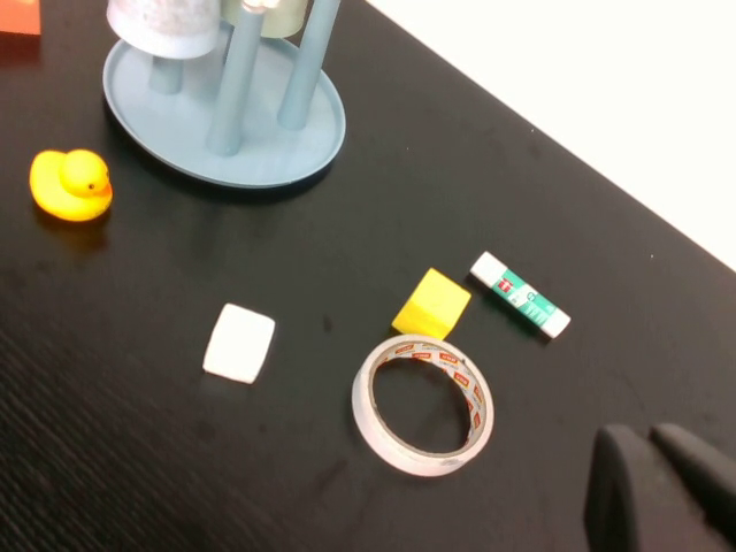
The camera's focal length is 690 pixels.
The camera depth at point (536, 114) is 71.1 cm.
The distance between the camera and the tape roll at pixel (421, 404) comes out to 46.9 cm.
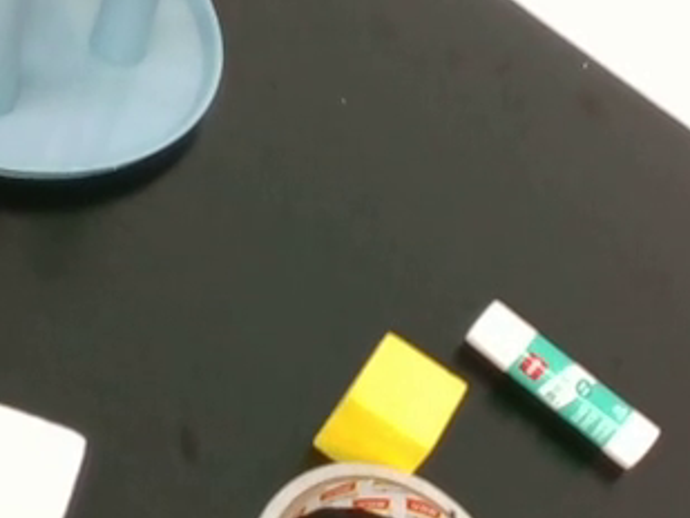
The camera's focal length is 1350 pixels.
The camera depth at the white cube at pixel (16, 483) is 41.3 cm.
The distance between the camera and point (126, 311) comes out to 50.2 cm.
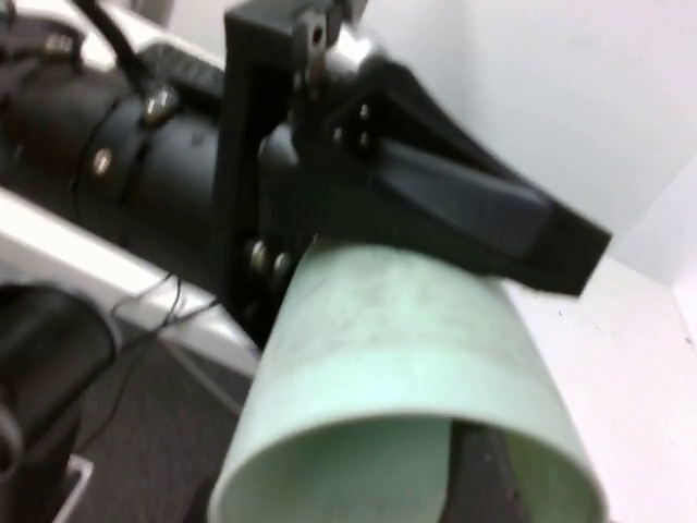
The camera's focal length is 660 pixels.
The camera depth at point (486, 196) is 14.6 cm.
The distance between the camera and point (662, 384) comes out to 77.5 cm.
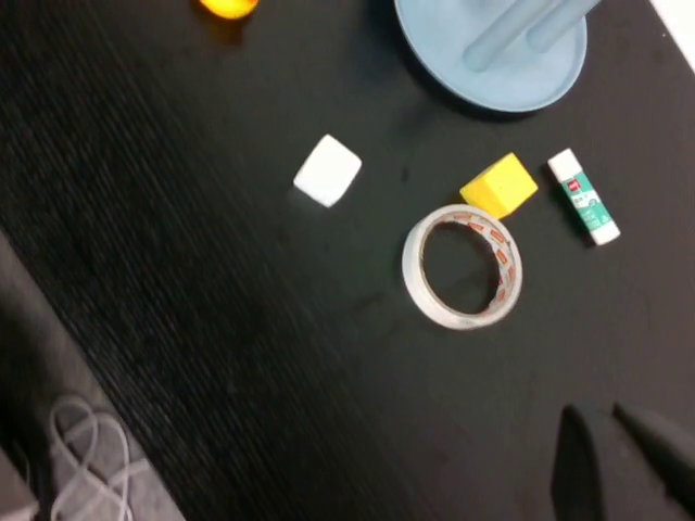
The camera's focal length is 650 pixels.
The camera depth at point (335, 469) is 44.8 cm.
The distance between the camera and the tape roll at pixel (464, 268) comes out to 51.6 cm.
